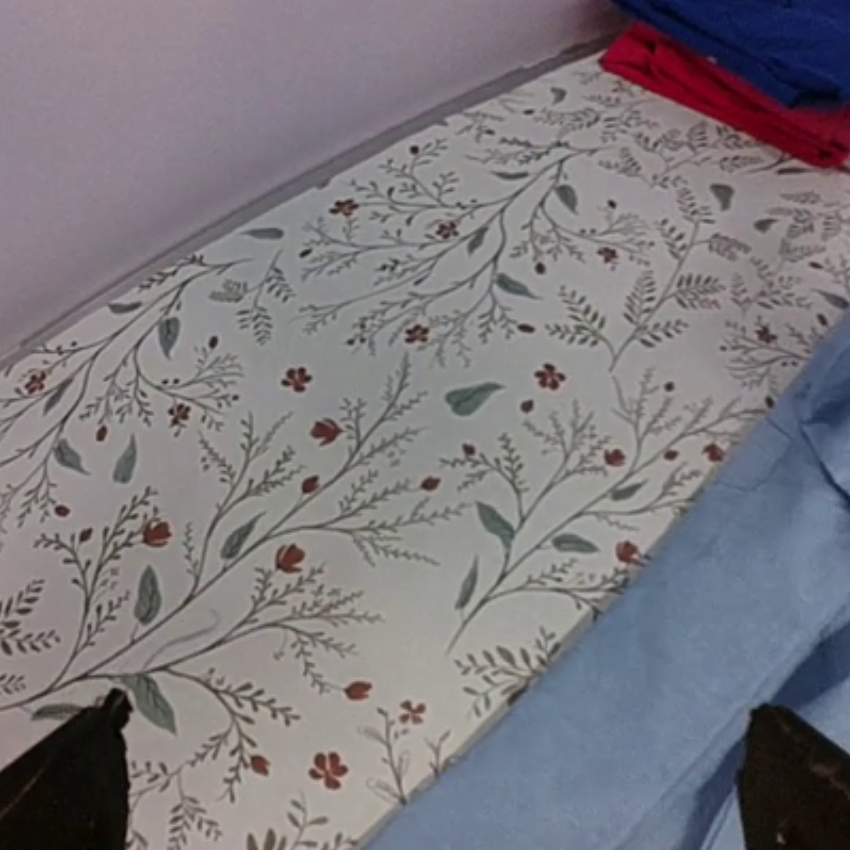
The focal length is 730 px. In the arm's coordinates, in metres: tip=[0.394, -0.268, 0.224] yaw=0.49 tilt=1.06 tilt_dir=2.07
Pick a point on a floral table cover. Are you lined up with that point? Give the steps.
Floral table cover: at (312, 495)
Spot straight below the gripper: (446, 809)
Offset right in the image ~ -0.068 m
Offset up in the image ~ 0.154 m
Image right, in the arm's axes = (cos(yaw), sin(yaw)) = (cos(0.49), sin(0.49)) = (0.882, 0.471)
Image up, in the arm's axes = (-sin(yaw), cos(yaw)) = (-0.471, 0.882)
Move = offset right * image right + offset up * image up = -0.068 * (0.882, 0.471) + 0.154 * (-0.471, 0.882) = (-0.133, 0.104) m
Target = tip + move = (0.394, -0.268) + (-0.133, 0.104) = (0.261, -0.164) m
Length of the move = sqrt((-0.133)**2 + 0.104**2) = 0.169 m
Lined up (within 0.02 m)? 0.169 >= 0.02, so no
